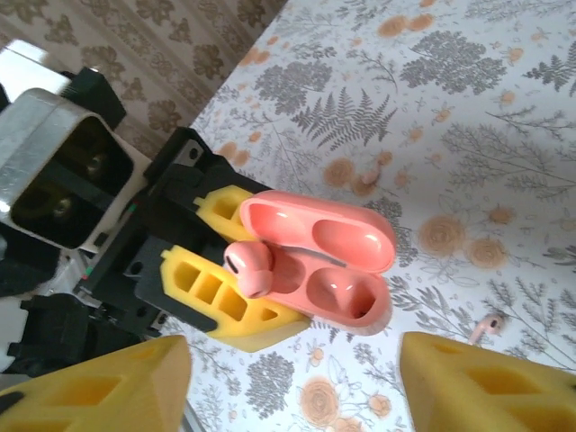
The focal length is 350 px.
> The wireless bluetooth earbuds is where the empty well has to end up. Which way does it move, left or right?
left
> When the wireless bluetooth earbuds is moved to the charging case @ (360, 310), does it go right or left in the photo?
right
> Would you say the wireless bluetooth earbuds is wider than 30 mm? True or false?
false
